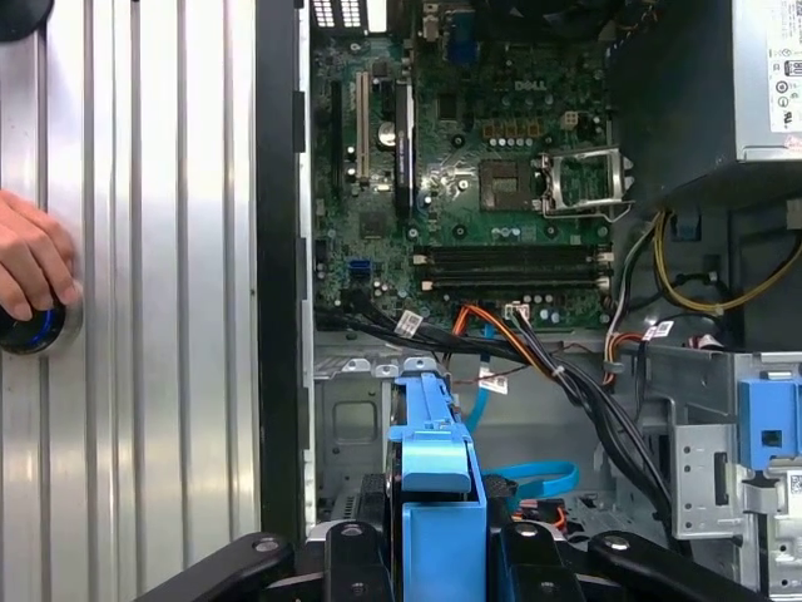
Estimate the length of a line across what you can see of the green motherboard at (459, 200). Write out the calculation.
Physical span ≈ 20.9 cm
Endpoints: (456, 308), (464, 56)
Span in the image = √((464 - 456)² + (308 - 56)²) = 252 px
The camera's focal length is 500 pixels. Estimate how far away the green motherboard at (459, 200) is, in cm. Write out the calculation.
Distance = focal length · physical span / span in the image = 500 · 20.9 / 252 = 41.5 cm
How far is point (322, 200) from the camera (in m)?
0.40
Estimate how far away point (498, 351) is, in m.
0.35
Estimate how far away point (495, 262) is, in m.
0.40
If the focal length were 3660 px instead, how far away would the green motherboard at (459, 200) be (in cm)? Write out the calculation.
Distance = focal length · physical span / span in the image = 3660 · 20.9 / 252 = 303.5 cm
